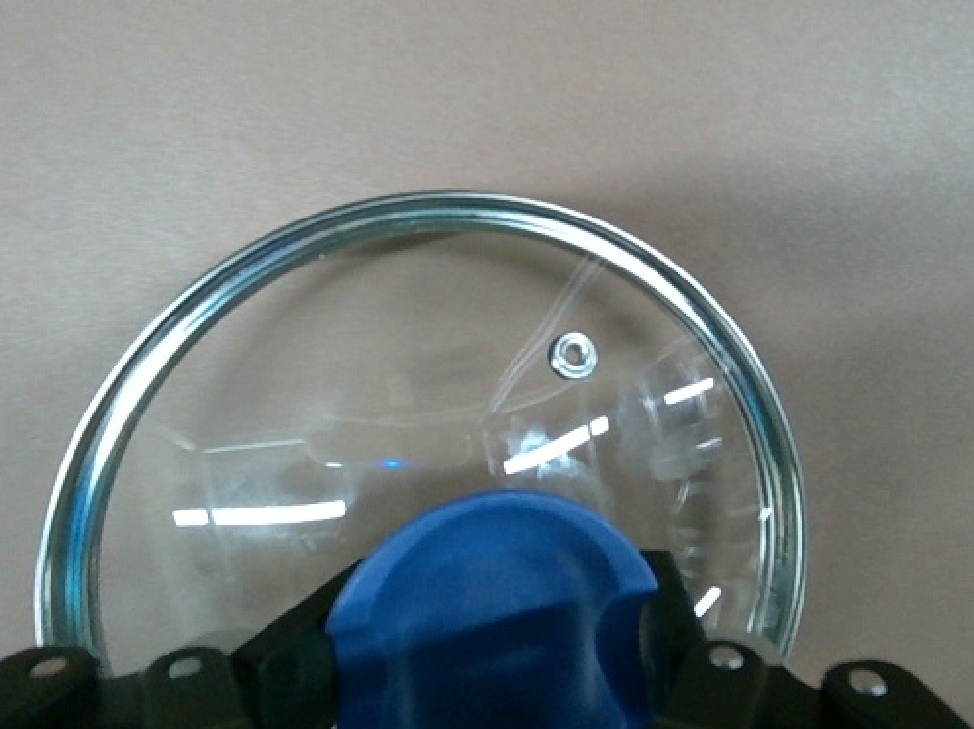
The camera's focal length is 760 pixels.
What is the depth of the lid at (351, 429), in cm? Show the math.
True span ≈ 16.6 cm
Edges: (75, 438), (782, 415)
Apparent span = √((782 - 75)² + (438 - 415)²) = 707 px
Depth = focal length × true span / apparent span = 760 × 16.6 / 707 = 17.8 cm
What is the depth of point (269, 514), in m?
0.188
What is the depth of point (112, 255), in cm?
19.1
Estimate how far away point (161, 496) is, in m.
0.187
